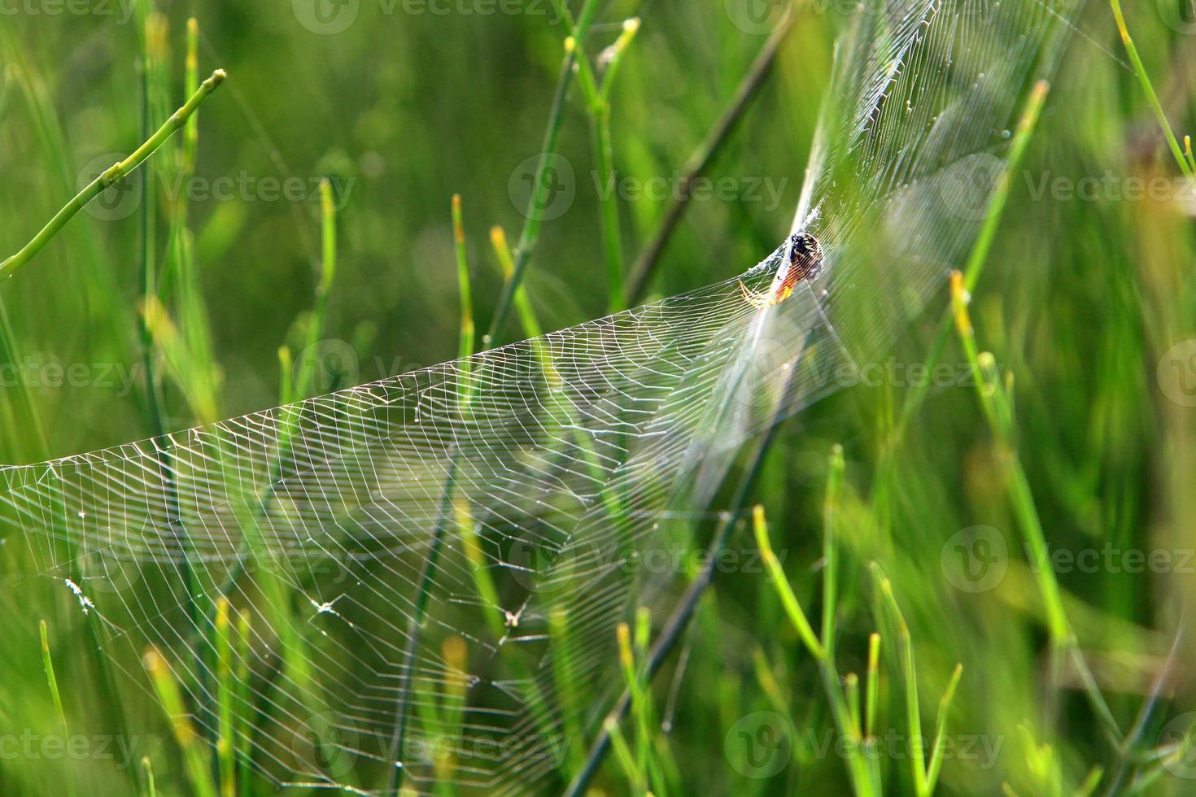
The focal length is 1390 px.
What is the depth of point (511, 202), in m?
0.391
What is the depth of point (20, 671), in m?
0.281
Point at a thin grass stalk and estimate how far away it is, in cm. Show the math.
Position in the image: (975, 252)
Edge pixels: (888, 463), (1046, 84)
Size in pixels = √((1046 - 888)² + (463 - 84)²) = 411 px
Real size ≈ 7.5 cm
Distance from the camera = focal length × real size / size in pixels = 1390 × 7.5 / 411 = 25.4 cm
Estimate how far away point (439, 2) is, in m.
0.393
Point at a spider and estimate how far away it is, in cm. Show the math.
Position in the image: (793, 272)
Edge pixels: (756, 305), (817, 239)
Size in pixels = √((817 - 756)² + (305 - 239)²) = 90 px
Real size ≈ 1.7 cm
Distance from the camera = focal length × real size / size in pixels = 1390 × 1.7 / 90 = 26.3 cm
